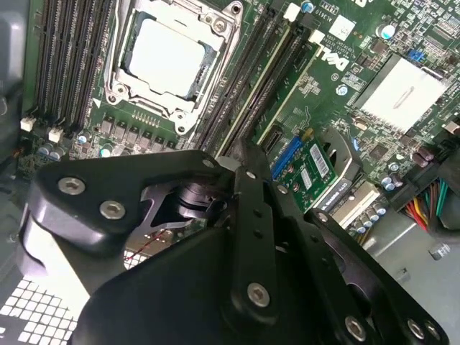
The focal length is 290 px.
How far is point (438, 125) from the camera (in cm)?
22.1
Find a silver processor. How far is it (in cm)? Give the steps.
Position in the image: (169, 58)
Opposite edges: (134, 45), (195, 76)
Size in pixels = √((195 − 134)² + (76 − 45)²) = 68 px
Physical size ≈ 4.4 cm
Distance = focal length × physical size / size in pixels = 290 × 4.4 / 68 = 18.8 cm
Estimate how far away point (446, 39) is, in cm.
18.6
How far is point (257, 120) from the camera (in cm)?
21.3
